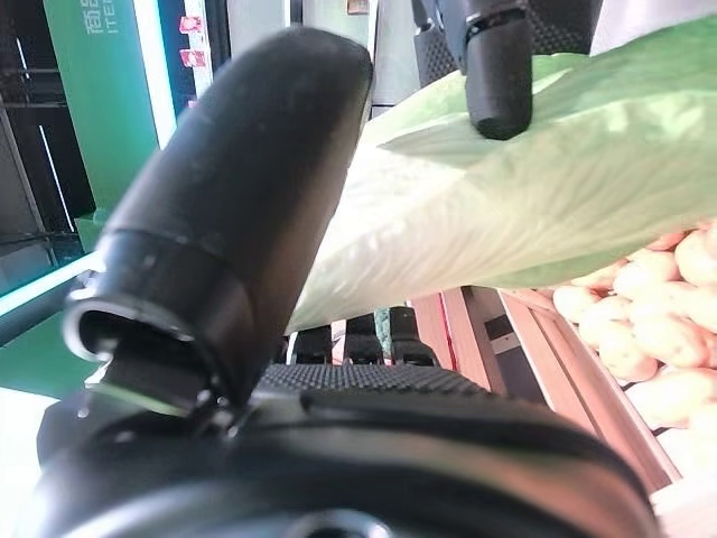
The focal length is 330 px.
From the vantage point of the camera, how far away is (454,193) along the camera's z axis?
12.0 cm

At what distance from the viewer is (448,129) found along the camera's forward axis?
126 millimetres

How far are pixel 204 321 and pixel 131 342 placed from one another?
0.01m

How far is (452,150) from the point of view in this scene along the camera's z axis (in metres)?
0.12

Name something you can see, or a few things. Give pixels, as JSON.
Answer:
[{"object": "leaf", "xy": [538, 191]}]

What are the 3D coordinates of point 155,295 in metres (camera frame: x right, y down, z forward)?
(-0.025, 0.004, 0.048)

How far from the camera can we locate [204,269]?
0.05 metres

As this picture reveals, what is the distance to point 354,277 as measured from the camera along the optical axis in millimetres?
131

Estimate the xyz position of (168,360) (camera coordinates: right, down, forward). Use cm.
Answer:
(-2.5, 1.4, 5.3)

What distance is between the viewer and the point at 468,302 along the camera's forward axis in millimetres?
564

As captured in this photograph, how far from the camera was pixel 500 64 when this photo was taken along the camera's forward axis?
0.398 ft

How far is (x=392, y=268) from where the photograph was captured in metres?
0.13

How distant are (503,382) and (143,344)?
1.565 feet
